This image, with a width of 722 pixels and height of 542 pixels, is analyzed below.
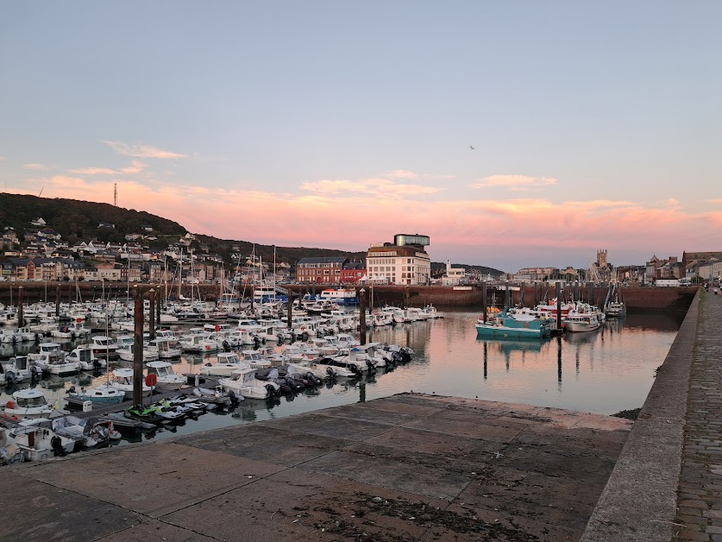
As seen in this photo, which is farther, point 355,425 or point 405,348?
point 405,348

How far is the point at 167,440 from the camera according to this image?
12.9 m

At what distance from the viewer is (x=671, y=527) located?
17.1ft

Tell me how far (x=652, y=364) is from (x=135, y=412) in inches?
1329

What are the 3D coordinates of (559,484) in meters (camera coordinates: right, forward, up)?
(3.59, 9.72, -3.86)

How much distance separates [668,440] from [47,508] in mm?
9454

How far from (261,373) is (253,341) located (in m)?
15.8

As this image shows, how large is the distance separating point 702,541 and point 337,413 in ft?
41.9

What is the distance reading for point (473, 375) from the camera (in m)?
35.0

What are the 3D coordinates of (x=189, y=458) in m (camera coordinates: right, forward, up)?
(-3.61, 11.29, -3.94)

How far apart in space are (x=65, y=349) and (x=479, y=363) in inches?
1304

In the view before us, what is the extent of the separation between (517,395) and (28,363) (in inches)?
1123

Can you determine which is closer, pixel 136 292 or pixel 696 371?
pixel 696 371

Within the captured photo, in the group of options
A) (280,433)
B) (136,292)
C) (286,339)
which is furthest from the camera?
(286,339)

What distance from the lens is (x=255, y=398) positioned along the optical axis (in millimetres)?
26391

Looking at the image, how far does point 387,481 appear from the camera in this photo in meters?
9.70

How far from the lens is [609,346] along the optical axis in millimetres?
47281

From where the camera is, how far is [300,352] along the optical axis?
1443 inches

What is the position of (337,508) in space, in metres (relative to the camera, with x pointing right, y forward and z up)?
(-0.36, 8.24, -3.64)

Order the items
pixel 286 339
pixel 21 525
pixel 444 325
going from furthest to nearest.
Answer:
pixel 444 325 > pixel 286 339 > pixel 21 525

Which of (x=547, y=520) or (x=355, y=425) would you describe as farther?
(x=355, y=425)

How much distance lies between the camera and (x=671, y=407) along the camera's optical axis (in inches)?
400

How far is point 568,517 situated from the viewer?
8180 mm
